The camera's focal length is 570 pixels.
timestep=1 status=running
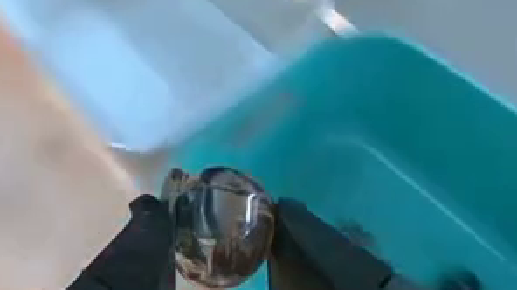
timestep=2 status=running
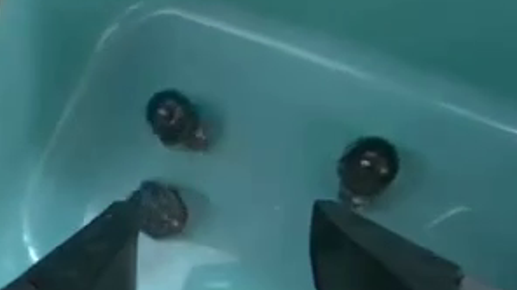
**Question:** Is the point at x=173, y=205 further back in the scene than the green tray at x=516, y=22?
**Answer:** Yes.

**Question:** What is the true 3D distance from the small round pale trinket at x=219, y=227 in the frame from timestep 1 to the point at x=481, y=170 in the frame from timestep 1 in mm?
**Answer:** 227 millimeters.

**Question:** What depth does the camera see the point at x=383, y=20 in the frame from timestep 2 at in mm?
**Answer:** 177 millimeters.

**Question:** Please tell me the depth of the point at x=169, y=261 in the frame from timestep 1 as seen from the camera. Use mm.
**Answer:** 79 millimeters.

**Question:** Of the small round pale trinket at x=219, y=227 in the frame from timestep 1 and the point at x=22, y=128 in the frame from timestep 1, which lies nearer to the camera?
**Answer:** The small round pale trinket at x=219, y=227 in the frame from timestep 1.

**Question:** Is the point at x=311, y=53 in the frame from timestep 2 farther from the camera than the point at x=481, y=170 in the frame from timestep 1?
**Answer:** No.

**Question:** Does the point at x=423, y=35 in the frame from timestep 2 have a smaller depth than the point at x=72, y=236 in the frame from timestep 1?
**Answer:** Yes.

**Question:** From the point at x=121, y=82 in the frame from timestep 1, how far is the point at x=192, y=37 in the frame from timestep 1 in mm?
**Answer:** 59 millimeters.

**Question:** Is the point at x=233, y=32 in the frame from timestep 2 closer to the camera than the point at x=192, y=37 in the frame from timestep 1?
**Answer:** Yes.

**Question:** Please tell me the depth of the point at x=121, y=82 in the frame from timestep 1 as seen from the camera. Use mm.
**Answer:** 373 millimeters.

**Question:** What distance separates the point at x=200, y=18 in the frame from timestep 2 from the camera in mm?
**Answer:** 209 millimeters.

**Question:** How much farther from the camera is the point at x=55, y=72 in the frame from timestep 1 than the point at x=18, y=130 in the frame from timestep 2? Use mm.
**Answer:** 106 millimeters.

